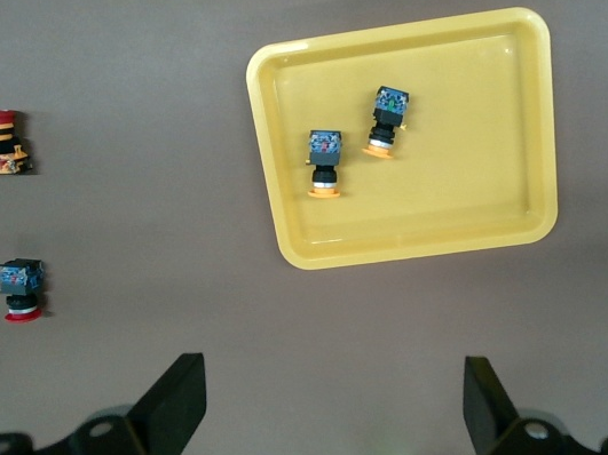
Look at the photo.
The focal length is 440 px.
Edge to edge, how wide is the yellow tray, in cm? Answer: 33.5 cm
